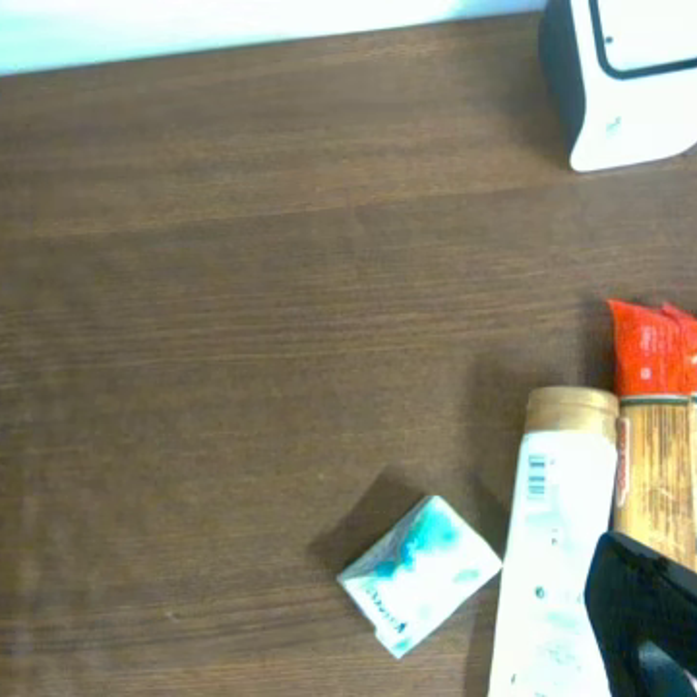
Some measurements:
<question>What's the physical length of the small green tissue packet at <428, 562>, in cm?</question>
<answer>7.4 centimetres</answer>
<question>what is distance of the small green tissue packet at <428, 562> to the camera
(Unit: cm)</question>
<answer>33.6 centimetres</answer>
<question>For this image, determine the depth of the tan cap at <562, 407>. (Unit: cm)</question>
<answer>34.7 centimetres</answer>
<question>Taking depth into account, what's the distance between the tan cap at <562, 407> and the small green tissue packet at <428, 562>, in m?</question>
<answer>0.113 metres</answer>
